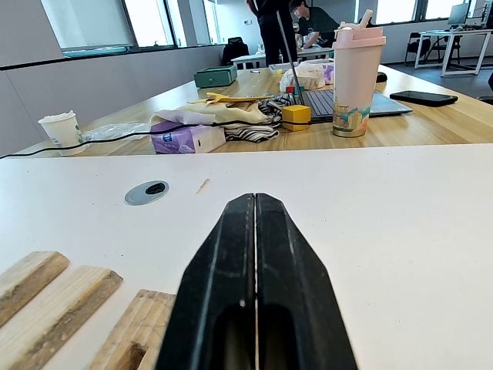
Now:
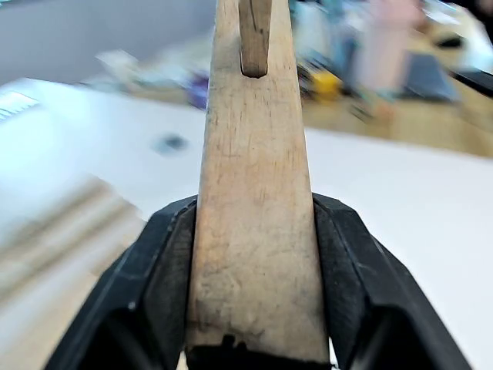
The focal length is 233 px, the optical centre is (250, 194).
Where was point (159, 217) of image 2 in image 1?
on the gripper
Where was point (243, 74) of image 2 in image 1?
moved
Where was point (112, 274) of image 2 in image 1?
on the gripper
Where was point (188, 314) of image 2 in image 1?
on the gripper
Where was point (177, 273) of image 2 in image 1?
on the gripper
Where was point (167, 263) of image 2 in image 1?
on the gripper
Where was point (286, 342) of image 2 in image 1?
out of view
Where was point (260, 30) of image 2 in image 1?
moved
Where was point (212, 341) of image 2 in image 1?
out of view
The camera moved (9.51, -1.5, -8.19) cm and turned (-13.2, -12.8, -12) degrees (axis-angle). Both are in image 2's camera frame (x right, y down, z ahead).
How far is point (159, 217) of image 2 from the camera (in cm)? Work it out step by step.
In image 1: it moves with the camera, so can't triangulate
Estimated depth ~ 7.2 cm
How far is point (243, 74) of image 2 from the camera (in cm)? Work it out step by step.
In image 1: it moved, so can't triangulate
Estimated depth ~ 11.3 cm
